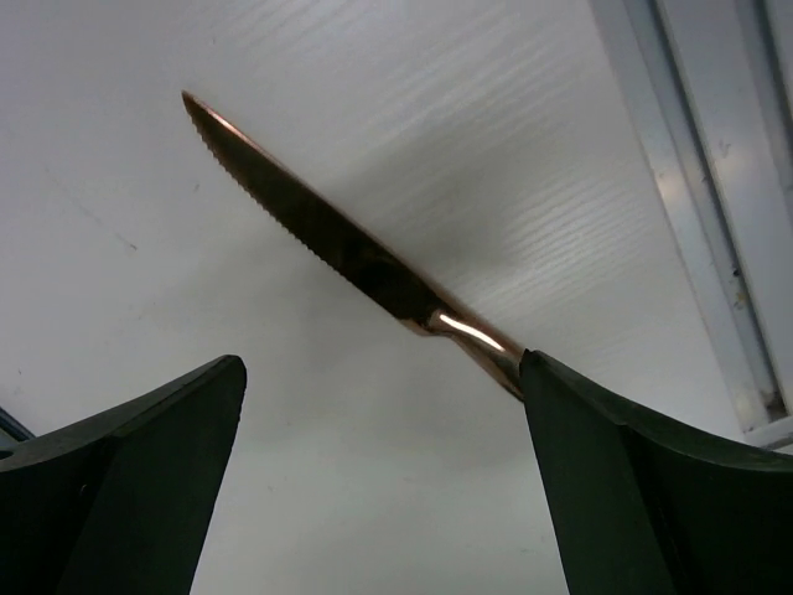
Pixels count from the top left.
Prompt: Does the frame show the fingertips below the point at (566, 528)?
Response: No.

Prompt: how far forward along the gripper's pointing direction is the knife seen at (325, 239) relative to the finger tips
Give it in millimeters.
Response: 54 mm.

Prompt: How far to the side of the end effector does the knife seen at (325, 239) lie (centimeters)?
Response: Left 2.2 cm.

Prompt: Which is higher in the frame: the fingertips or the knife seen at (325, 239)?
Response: The knife seen at (325, 239).

